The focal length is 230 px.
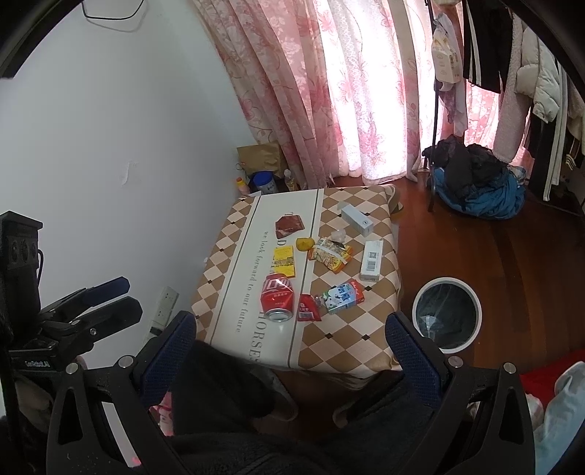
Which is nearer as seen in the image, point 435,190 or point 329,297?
point 329,297

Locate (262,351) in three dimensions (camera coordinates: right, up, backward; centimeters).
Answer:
(-6.0, -23.0, -46.9)

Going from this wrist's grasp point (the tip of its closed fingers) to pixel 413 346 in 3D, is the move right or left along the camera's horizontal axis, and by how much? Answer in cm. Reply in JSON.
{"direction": "right", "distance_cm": 5.0}

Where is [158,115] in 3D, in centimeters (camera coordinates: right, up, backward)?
(-57.8, 58.5, -74.7)

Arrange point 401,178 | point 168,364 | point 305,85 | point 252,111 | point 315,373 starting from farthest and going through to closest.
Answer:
point 401,178, point 252,111, point 305,85, point 315,373, point 168,364

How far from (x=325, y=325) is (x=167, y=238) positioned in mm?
766

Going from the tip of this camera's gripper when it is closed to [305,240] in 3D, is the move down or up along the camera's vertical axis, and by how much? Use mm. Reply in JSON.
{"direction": "up", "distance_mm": 57}

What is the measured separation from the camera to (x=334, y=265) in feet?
1.749

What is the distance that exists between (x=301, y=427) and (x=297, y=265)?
616 mm

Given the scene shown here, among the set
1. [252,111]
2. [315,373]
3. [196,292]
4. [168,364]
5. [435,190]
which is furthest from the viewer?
[252,111]

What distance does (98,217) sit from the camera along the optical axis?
0.569m

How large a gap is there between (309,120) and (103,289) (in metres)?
1.098

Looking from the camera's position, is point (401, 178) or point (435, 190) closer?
point (435, 190)

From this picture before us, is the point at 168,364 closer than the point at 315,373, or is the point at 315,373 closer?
the point at 168,364

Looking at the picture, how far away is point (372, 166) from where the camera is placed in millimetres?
1129

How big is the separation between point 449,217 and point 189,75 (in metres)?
1.557

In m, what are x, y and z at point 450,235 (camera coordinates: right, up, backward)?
(0.789, 0.063, -0.912)

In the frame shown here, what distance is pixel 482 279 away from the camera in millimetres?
736

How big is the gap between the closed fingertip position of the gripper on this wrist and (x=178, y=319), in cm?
6.4

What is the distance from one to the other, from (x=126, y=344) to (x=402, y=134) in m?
1.568

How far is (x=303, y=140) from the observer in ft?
3.362

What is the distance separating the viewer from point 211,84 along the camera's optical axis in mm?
967

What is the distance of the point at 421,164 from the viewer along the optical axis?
115.3 cm

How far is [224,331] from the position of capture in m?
0.526

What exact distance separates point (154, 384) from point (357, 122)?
3.858ft

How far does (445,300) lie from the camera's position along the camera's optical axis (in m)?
0.635

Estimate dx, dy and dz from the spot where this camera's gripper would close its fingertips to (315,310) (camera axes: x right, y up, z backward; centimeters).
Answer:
(5.3, -9.3, -34.0)
